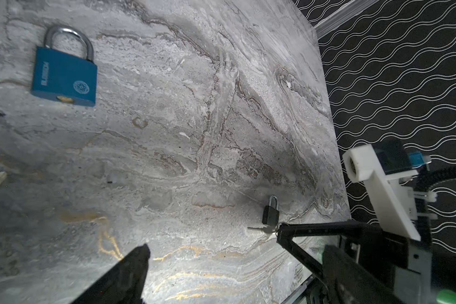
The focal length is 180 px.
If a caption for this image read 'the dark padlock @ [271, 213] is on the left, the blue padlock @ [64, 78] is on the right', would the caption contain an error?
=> yes
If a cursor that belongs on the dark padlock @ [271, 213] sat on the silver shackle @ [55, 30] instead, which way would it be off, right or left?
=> left
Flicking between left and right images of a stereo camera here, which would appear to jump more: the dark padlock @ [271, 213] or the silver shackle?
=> the silver shackle
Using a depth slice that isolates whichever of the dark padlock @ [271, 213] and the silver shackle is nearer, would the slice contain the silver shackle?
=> yes
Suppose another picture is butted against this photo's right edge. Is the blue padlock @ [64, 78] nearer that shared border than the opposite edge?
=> no
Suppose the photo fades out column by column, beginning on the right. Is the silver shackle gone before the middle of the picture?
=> no
